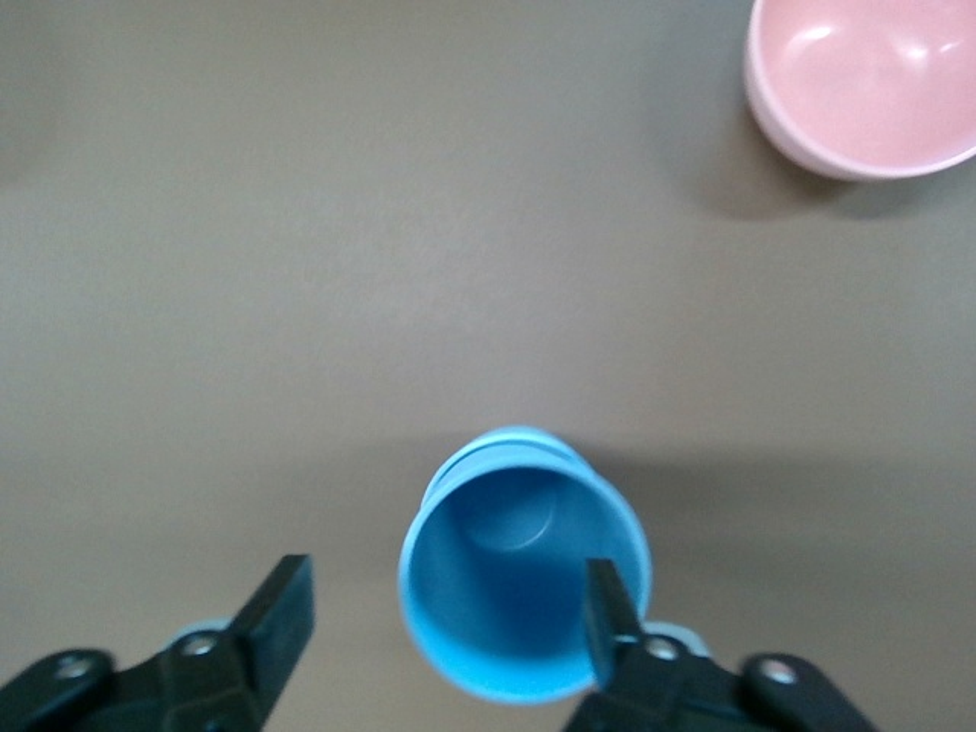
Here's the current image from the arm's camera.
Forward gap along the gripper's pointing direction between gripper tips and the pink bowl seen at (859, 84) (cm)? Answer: 18.0 cm
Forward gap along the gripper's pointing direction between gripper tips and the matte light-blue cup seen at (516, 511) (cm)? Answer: 15.9 cm
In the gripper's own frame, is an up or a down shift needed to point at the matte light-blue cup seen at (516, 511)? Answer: down
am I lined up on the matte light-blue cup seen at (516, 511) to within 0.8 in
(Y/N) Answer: N
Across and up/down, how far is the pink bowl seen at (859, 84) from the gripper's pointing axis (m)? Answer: 0.215 m to the right, 0.197 m up
